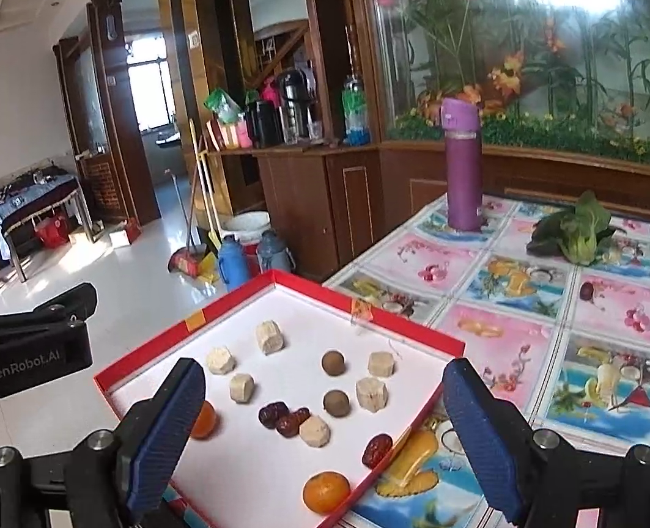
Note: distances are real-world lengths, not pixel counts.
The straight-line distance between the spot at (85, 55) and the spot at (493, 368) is 4.8 m.
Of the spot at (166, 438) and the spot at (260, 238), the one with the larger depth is the spot at (260, 238).
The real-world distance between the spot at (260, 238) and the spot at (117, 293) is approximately 1.2 m.
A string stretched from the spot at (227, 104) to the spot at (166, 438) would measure 2.0 m.
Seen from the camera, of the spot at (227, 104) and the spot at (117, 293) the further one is the spot at (117, 293).
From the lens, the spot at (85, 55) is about 3.2 m away.
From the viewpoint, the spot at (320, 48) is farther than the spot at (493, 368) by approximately 1.2 m.
